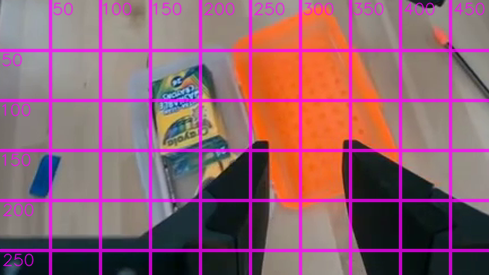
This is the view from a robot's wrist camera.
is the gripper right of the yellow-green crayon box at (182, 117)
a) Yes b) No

a

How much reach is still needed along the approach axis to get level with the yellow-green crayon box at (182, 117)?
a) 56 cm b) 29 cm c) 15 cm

b

